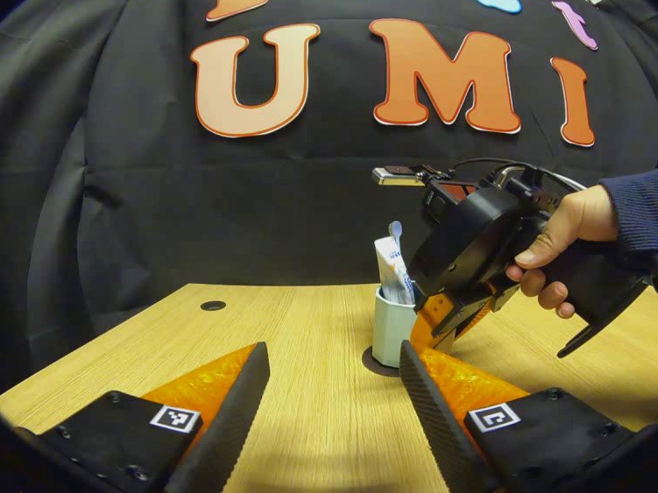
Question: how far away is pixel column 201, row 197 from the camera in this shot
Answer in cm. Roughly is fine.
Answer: 62

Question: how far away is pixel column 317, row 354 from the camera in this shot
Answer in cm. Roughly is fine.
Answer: 41

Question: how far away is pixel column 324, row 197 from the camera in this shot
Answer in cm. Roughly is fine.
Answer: 62

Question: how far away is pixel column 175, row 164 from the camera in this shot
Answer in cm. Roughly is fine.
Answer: 59

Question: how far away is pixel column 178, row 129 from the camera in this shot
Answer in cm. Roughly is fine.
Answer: 56

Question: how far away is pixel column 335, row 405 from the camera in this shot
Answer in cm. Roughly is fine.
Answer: 29

